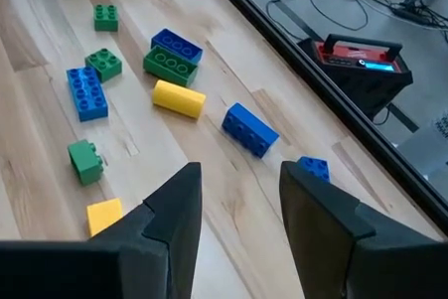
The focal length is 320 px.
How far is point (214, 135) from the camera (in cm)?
39.2
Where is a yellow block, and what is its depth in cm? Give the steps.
Pixel: (180, 99)
Edge pixels: (154, 90), (202, 107)
Apparent size = sqrt((202 - 154)^2 + (107 - 90)^2) = 51 px
Actual size ≈ 6.0 cm
Depth = focal length * actual size / apparent size = 320 * 6.0 / 51 = 37.6 cm
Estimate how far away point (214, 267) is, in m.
0.30
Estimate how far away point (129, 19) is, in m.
0.48
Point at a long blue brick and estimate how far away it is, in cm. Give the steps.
Pixel: (167, 40)
Edge pixels: (154, 37), (201, 54)
Apparent size = sqrt((201 - 154)^2 + (54 - 37)^2) = 50 px
Actual size ≈ 6.9 cm
Depth = focal length * actual size / apparent size = 320 * 6.9 / 50 = 44.2 cm
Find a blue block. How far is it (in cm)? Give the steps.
Pixel: (241, 125)
Edge pixels: (226, 112), (269, 146)
Apparent size = sqrt((269 - 226)^2 + (146 - 112)^2) = 55 px
Actual size ≈ 6.3 cm
Depth = focal length * actual size / apparent size = 320 * 6.3 / 55 = 36.7 cm
